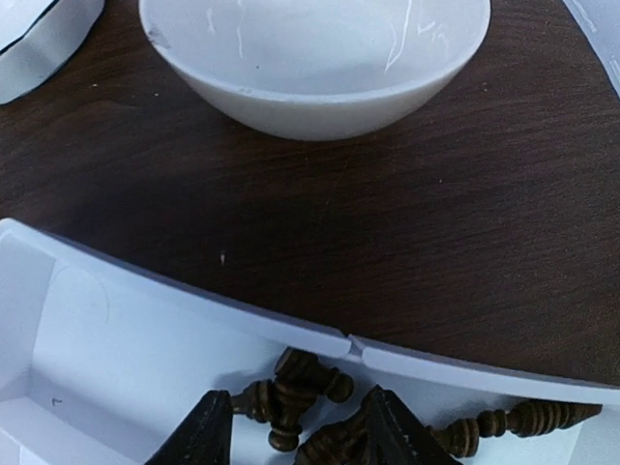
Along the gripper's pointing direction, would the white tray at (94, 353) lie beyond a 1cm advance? yes
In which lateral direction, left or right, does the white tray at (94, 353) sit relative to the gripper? left
